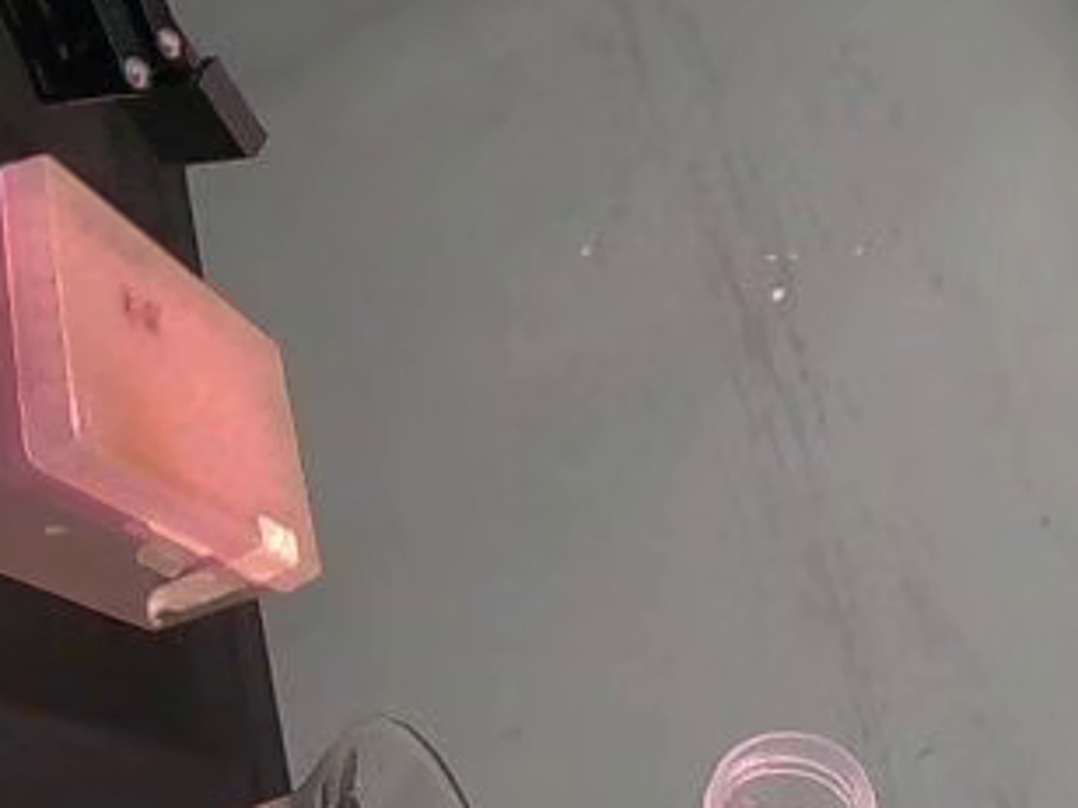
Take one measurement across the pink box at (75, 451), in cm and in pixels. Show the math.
Physical span: about 11.9 cm
Opposite edges: (21, 161), (105, 608)
Span in pixels = sqrt((105 - 21)^2 + (608 - 161)^2) = 455 px
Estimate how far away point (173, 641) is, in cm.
41.1
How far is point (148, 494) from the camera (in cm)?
33.2
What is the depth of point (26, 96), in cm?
44.3
